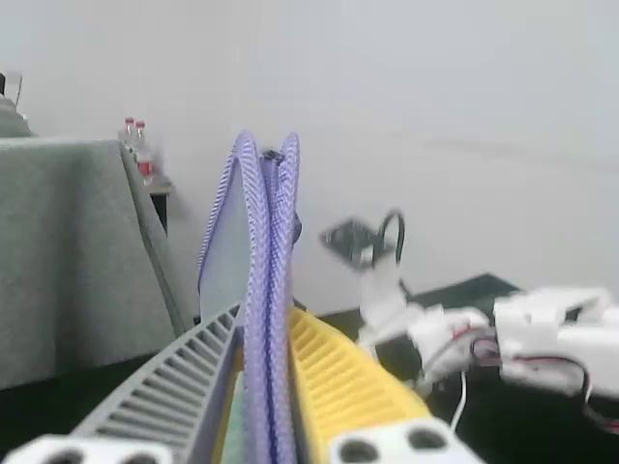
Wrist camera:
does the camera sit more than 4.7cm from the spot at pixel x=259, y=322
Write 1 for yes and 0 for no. 1
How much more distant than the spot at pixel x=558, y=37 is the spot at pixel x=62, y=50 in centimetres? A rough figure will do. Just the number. 112
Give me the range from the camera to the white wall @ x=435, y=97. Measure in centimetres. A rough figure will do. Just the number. 90
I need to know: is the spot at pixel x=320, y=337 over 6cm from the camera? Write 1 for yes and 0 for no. 1
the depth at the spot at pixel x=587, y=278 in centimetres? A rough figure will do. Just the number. 68
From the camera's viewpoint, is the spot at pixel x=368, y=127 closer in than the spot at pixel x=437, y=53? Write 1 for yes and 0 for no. 0
